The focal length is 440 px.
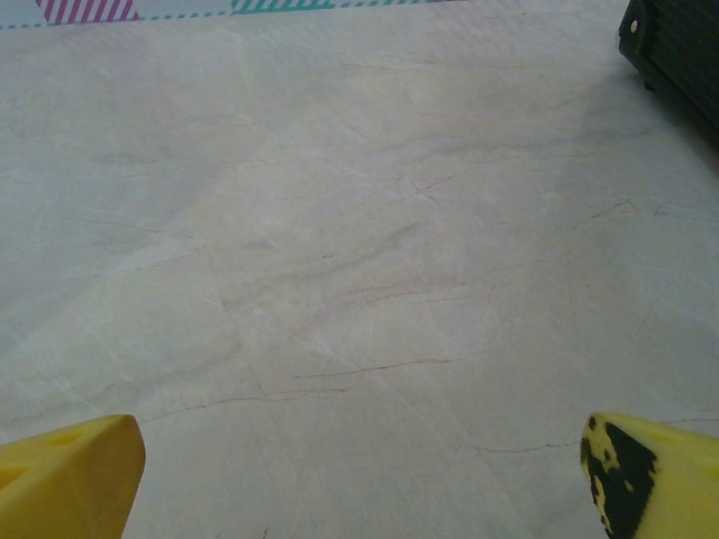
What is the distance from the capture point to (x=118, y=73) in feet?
1.045

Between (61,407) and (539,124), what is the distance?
0.268 m

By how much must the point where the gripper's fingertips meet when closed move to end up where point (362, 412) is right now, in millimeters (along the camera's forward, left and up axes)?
(63, -1, -15)

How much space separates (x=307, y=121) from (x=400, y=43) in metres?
0.110

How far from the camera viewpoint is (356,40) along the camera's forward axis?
1.064ft

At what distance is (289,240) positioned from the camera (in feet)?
0.681

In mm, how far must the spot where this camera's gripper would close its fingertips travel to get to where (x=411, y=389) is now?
71

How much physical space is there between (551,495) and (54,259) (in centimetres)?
23.2

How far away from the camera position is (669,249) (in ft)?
0.622

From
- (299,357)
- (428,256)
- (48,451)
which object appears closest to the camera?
(48,451)

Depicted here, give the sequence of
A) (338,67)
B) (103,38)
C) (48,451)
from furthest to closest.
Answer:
(103,38) → (338,67) → (48,451)

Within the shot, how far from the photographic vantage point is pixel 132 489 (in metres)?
0.091

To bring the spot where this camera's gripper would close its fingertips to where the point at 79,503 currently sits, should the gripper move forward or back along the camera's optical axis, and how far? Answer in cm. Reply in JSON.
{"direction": "back", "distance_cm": 1.8}

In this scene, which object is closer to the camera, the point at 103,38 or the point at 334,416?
the point at 334,416

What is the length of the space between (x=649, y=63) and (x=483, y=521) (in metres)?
0.253

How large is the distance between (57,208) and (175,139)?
7.5 cm

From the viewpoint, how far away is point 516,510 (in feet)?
0.441

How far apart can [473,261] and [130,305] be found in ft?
0.495

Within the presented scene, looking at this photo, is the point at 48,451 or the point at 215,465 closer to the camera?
the point at 48,451

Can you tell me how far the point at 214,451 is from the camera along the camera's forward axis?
15.1 cm

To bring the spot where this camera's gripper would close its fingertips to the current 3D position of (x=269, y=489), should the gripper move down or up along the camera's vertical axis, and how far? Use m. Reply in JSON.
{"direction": "down", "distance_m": 0.036}

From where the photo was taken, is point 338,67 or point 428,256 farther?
point 338,67

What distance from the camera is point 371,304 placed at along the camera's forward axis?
0.601 ft

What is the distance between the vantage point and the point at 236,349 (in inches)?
6.89

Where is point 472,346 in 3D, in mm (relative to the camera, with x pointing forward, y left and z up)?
(169, -45, -29)

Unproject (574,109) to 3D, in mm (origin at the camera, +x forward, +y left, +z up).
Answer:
(255, -129, 94)

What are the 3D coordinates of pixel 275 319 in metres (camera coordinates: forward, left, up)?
(0.182, 0.032, -0.020)
